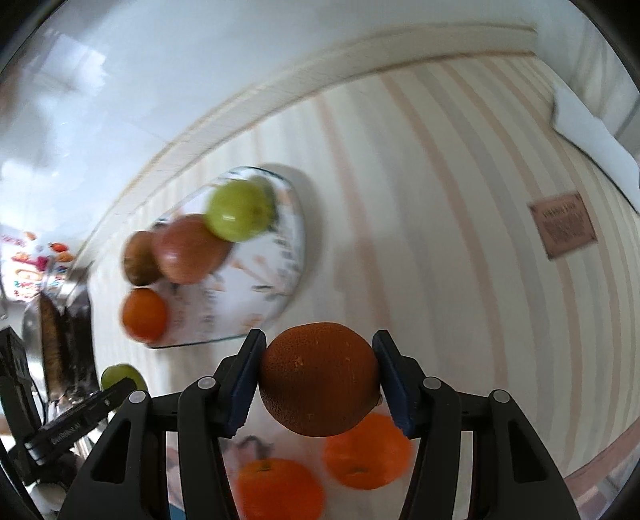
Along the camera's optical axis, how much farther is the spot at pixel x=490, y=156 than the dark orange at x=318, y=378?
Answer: 7.7 cm.
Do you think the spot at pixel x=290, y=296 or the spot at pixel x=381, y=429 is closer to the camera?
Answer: The spot at pixel x=381, y=429.
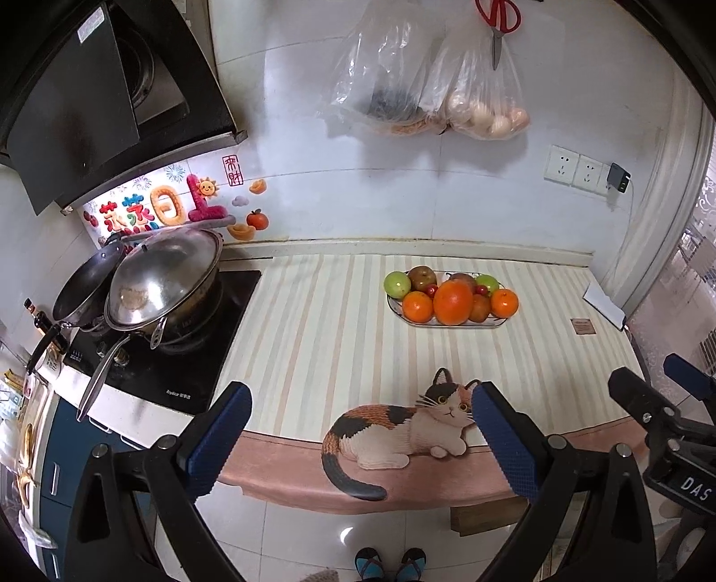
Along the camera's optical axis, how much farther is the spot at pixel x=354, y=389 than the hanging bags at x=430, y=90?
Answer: 14.1 cm.
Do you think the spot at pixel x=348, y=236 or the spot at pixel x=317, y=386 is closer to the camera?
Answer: The spot at pixel x=317, y=386.
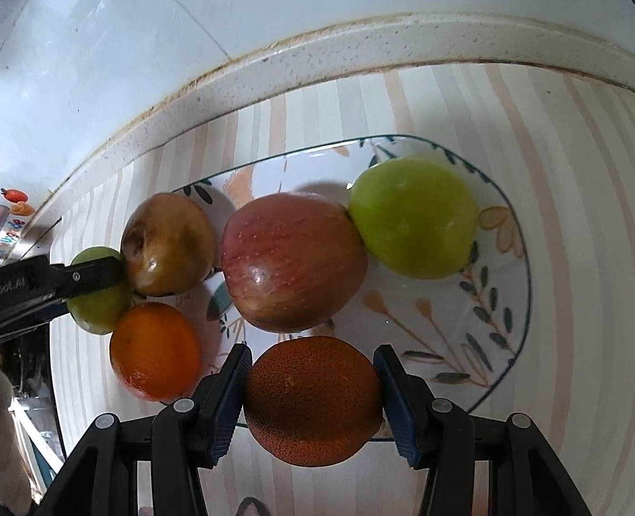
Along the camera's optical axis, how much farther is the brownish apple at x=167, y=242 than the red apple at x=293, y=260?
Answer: 3.4 cm.
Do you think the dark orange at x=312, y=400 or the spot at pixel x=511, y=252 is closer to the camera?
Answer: The dark orange at x=312, y=400.
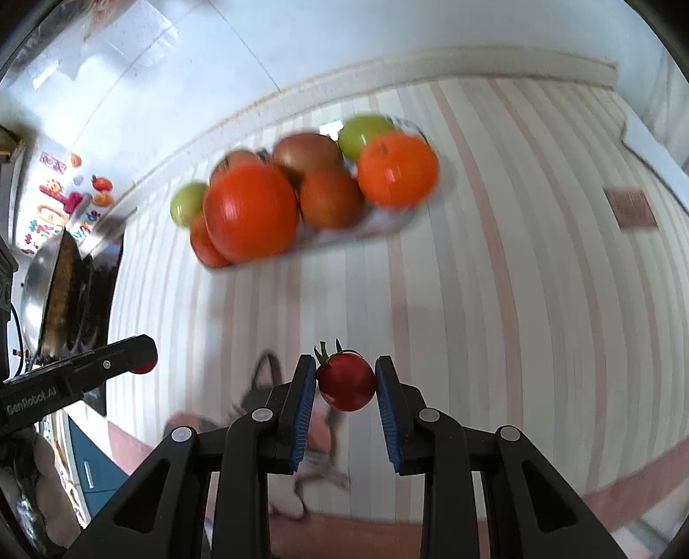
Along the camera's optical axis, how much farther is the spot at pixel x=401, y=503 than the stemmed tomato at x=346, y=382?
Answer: 5.3 cm.
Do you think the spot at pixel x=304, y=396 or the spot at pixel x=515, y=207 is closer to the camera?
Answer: The spot at pixel x=304, y=396.
